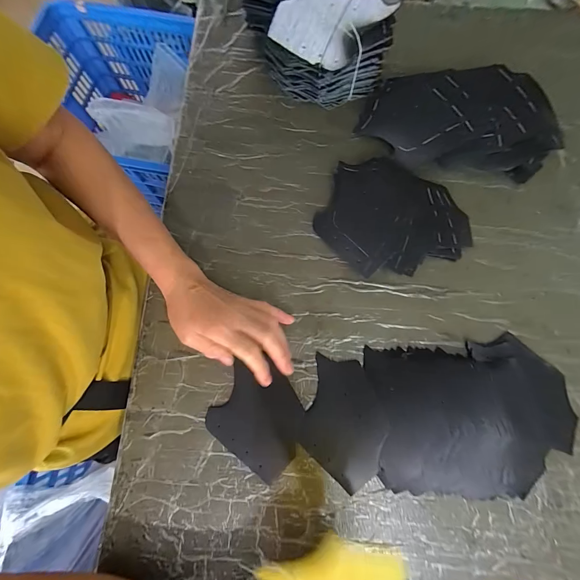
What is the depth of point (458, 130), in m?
0.364
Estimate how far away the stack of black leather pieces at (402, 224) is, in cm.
37.1
